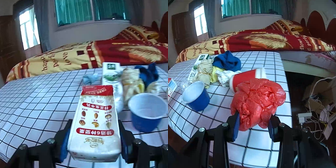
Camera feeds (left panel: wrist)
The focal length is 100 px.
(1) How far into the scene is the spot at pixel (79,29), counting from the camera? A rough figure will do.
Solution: 185 cm
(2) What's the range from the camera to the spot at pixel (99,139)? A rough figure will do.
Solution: 8 cm
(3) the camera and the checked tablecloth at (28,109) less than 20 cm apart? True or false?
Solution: false
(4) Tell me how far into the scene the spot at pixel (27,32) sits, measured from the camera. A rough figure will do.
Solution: 243 cm
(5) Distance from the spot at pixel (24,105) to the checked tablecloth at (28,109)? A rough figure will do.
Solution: 4 cm
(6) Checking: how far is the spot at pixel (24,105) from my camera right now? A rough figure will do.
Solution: 34 cm
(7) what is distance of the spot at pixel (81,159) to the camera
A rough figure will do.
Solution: 8 cm
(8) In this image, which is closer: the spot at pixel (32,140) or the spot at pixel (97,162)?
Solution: the spot at pixel (97,162)
